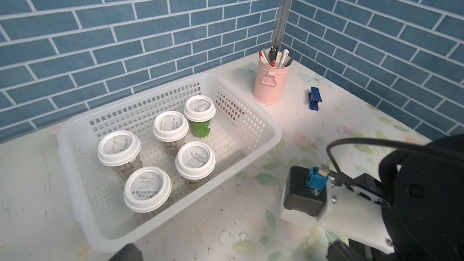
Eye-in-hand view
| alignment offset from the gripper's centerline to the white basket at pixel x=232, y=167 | Left: 2 millimetres / down: 110 millimetres. |
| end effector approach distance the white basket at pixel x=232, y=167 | 208 millimetres. |
